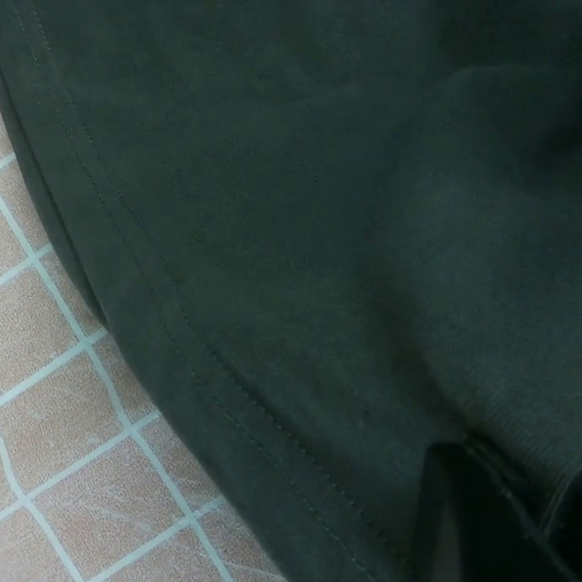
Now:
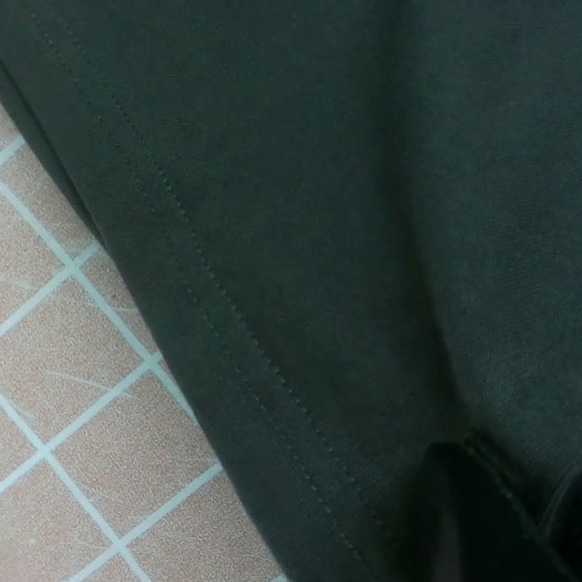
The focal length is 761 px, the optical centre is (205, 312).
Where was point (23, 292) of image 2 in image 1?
[144, 535]
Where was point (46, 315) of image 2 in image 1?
[161, 558]
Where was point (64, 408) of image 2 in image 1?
out of view
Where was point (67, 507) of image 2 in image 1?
out of view
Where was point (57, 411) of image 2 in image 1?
out of view
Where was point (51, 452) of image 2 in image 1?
out of view
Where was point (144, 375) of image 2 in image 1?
out of view
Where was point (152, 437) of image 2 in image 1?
out of view
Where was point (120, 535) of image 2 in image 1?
out of view
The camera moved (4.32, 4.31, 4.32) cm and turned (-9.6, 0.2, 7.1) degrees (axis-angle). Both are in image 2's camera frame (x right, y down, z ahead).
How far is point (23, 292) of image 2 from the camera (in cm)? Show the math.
In image 1: (144, 535)
Lens distortion: small
Without the rotation = (144, 535) rotated by (9.6, -0.2, -7.1) degrees = (163, 408)
Disparity in x = 163 - 23 = 140 px
Pixels from centre = 163 - 205 = -42 px
Depth = (focal length · move right - pixels from centre · move ahead) / disparity = (761 · 4.32 - (-42) · 4.32) / 140 = (3287.52 - (-181.44)) / 140 = 3468.96 / 140 = 24.8 cm
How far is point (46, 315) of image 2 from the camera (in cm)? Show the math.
In image 1: (161, 558)
Lens distortion: small
Without the rotation = (161, 558) rotated by (9.6, -0.2, -7.1) degrees = (182, 427)
Disparity in x = 182 - 46 = 136 px
Pixels from centre = 182 - 205 = -23 px
Depth = (focal length · move right - pixels from centre · move ahead) / disparity = (761 · 4.32 - (-23) · 4.32) / 136 = (3287.52 - (-99.36)) / 136 = 3386.88 / 136 = 24.9 cm
